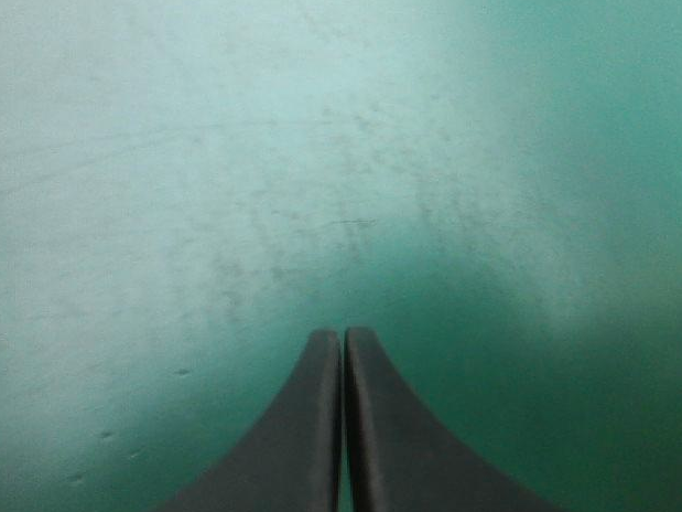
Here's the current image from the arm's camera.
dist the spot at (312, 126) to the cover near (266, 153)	0.032 m
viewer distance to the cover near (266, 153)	0.242 m
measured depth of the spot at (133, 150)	0.211 m
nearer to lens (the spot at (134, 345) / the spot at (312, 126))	the spot at (134, 345)
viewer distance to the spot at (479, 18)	0.331 m
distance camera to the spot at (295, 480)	0.067 m
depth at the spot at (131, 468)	0.181 m
